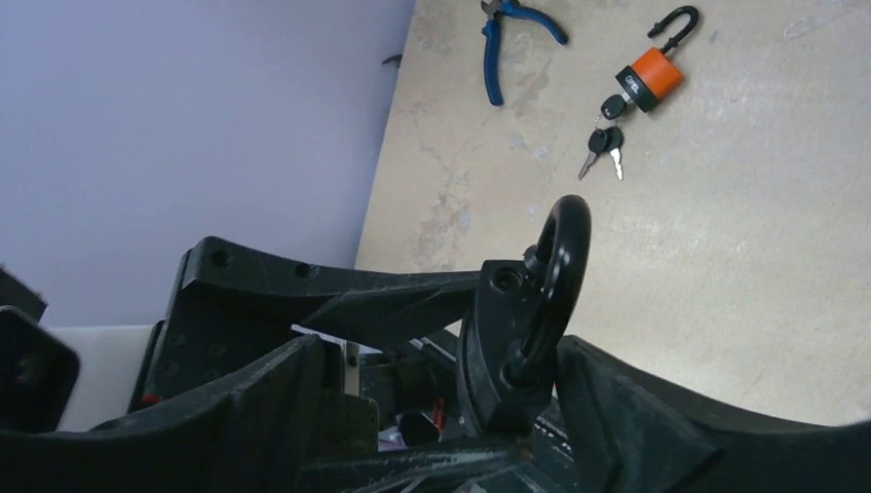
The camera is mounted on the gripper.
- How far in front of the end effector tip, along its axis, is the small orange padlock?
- 30.7 centimeters
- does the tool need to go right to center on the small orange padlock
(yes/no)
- yes
